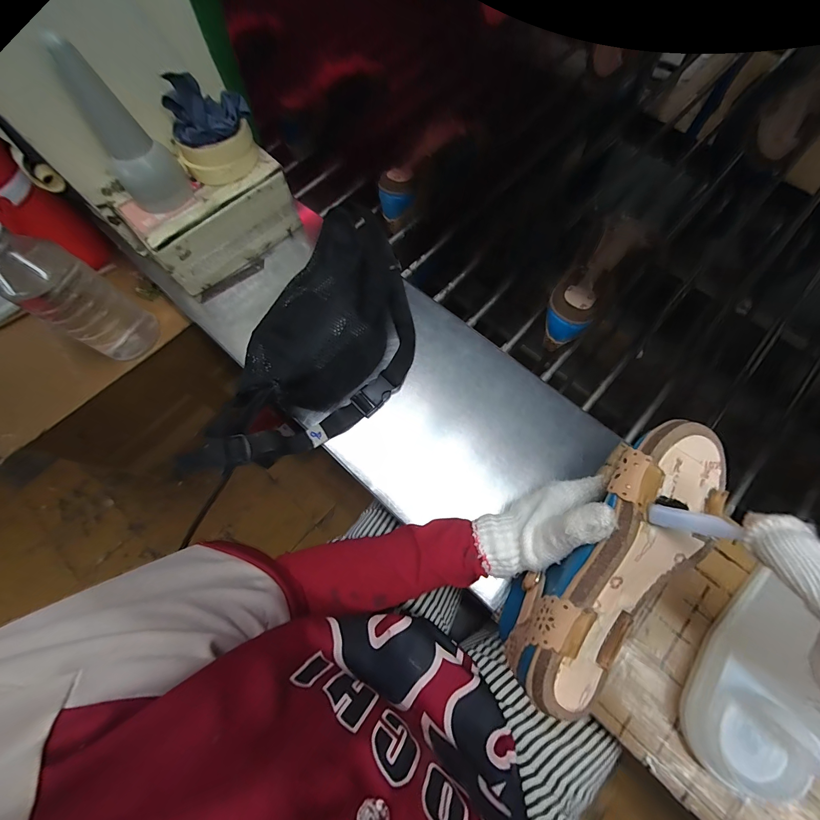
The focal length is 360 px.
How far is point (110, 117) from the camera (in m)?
0.357
